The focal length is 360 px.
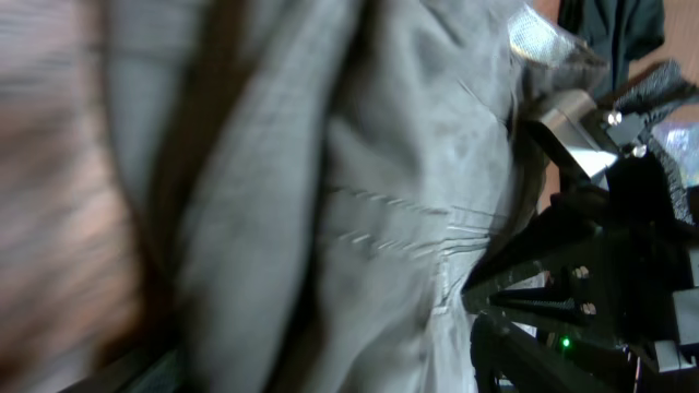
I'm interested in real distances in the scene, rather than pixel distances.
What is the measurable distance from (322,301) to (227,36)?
72mm

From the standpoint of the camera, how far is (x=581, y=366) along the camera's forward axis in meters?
0.369

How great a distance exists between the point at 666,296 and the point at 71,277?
0.215 m

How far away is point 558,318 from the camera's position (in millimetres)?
191

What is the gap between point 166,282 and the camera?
8.5cm

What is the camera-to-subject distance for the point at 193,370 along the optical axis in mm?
72

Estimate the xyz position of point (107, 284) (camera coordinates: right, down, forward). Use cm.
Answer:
(-5.3, 1.9, 7.7)

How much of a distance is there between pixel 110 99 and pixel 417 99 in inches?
3.26

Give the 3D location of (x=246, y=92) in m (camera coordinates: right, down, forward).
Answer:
(-0.023, -0.024, 0.080)

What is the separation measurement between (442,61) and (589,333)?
0.161 m

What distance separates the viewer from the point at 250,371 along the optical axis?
0.284 feet

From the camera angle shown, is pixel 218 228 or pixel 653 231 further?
pixel 653 231

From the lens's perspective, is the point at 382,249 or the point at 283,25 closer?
the point at 283,25

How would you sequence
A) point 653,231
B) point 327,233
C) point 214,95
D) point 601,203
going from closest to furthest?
point 214,95 → point 327,233 → point 653,231 → point 601,203

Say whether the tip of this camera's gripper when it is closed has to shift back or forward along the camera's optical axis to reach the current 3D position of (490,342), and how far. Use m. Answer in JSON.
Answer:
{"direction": "back", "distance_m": 0.020}

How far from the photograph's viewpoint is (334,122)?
0.099m

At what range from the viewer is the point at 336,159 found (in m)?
0.100

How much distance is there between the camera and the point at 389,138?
0.350 ft

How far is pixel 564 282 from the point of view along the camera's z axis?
18.9cm

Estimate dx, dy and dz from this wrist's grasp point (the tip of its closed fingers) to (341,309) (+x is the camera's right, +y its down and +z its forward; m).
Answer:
(-0.002, -0.002, 0.006)

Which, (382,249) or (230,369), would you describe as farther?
(382,249)

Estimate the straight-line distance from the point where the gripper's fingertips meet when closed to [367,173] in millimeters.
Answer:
42

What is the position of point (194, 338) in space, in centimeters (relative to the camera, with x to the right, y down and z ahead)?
(-3.3, 3.0, 7.4)

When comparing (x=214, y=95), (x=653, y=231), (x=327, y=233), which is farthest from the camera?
(x=653, y=231)

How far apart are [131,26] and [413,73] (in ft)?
0.250

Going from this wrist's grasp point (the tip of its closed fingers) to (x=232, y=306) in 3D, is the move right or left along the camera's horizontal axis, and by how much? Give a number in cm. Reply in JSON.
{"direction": "left", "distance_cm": 2.7}

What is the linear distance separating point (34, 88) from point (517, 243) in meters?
0.207
